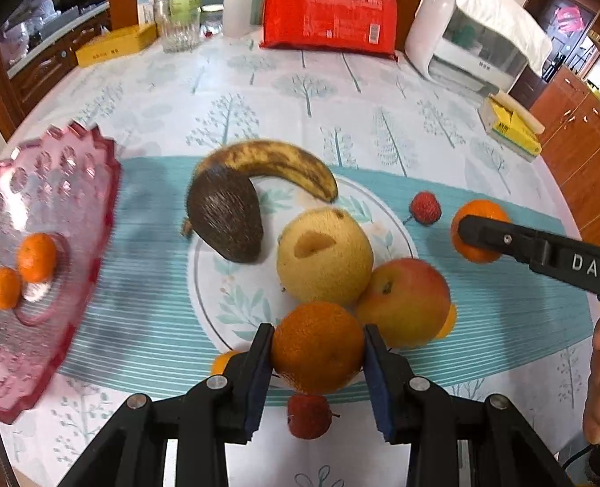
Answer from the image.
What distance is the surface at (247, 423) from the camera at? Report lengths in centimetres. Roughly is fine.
~6 cm
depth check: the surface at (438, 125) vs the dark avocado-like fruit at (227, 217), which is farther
the surface at (438, 125)
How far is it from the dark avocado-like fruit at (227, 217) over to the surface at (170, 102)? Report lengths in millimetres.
~253 mm
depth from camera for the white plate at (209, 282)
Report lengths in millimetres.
~206 mm
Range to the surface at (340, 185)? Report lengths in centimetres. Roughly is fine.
~27 cm
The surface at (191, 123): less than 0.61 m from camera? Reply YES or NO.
YES
